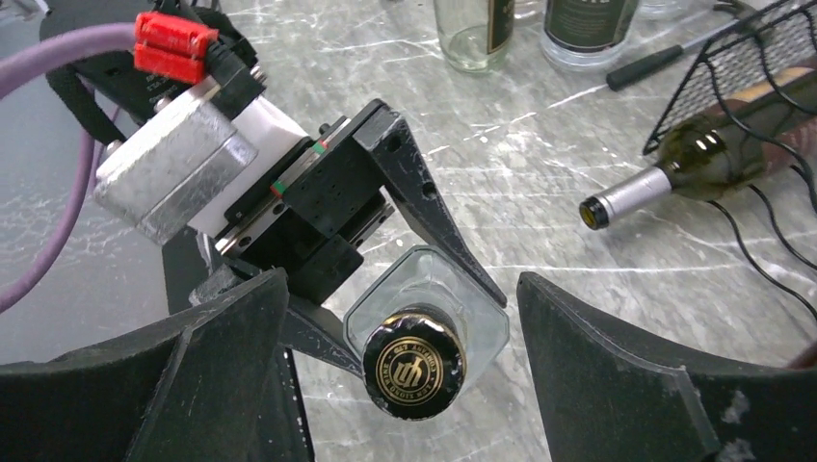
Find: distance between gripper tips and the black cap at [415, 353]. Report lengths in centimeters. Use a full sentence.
The Euclidean distance from the gripper fingertips to the black cap at [415, 353] is 4.1 cm.
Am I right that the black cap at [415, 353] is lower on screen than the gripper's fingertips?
Yes.
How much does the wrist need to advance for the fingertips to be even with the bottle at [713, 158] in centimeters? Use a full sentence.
The axial distance from the jaws to the bottle at [713, 158] is 17.6 cm.
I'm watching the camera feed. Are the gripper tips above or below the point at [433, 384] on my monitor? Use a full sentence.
The gripper tips appear above the point at [433, 384] in the image.
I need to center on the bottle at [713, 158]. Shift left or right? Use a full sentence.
To grasp the bottle at [713, 158], the jaws have to slide right.
